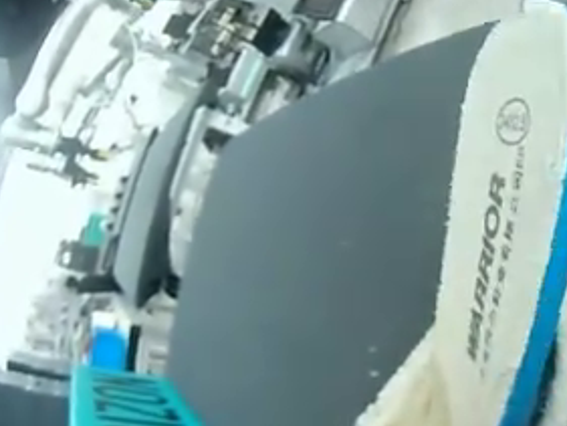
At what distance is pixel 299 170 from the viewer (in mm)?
406

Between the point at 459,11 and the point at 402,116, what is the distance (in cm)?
155.5

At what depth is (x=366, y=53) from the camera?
6.036ft

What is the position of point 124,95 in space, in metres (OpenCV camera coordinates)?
(-1.859, -1.326, 4.451)

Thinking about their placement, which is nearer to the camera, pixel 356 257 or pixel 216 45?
pixel 356 257

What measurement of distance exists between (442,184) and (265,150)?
31.0 cm

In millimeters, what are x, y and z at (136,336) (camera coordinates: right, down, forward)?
(-470, 340, 1220)

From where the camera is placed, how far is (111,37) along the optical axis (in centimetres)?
176.3

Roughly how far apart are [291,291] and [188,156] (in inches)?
38.41

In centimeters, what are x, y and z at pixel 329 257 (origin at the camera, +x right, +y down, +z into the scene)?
(3.4, 3.2, 30.6)

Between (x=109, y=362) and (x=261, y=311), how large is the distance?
3.509 ft

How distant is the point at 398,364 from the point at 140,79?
192.69 inches

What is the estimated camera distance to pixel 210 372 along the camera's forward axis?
45.3cm

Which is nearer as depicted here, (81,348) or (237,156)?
(237,156)

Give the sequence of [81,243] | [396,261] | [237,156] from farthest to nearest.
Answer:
[81,243] → [237,156] → [396,261]

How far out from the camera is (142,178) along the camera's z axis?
1.956 meters

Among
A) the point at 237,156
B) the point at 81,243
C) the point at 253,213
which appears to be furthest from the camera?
the point at 81,243

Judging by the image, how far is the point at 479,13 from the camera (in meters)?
1.400

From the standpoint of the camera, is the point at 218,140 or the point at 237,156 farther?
the point at 218,140

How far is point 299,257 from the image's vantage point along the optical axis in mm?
348

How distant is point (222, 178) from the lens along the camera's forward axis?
63.8 cm

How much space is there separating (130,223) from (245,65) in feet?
5.421

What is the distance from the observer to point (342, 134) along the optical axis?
358 mm
